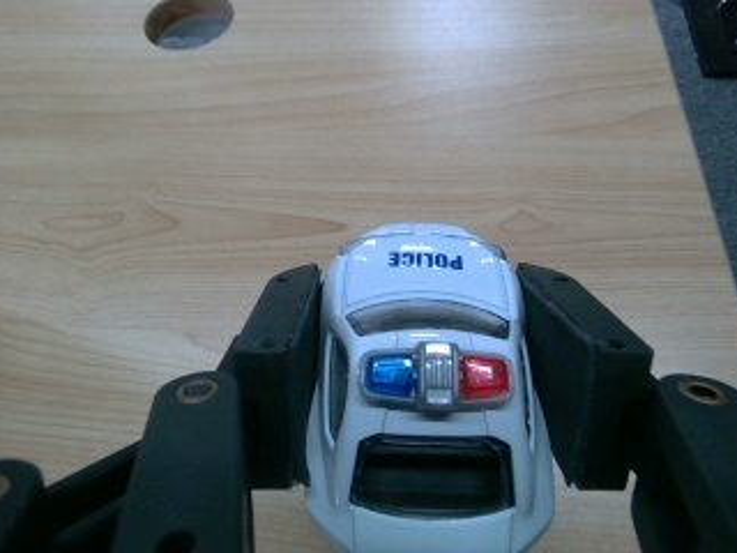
Point (328, 49) is how far from the camera? [centimeters] Number only.
26.0
Is the gap between the camera and point (19, 162) smaller than 10 cm?
No.
Which sits in front relative to the camera, point (134, 146) or point (268, 305)?
point (268, 305)
Tell me: point (125, 268) or the white toy police car at (422, 381), which is nearer the camera?
white toy police car at (422, 381)
Please compute the straight-line distance between the white toy police car at (422, 381) and point (268, 305). [centimeters] Number only.
3.0
how far away is point (19, 162) from point (604, 468)
[centimeters] Number only.
27.0
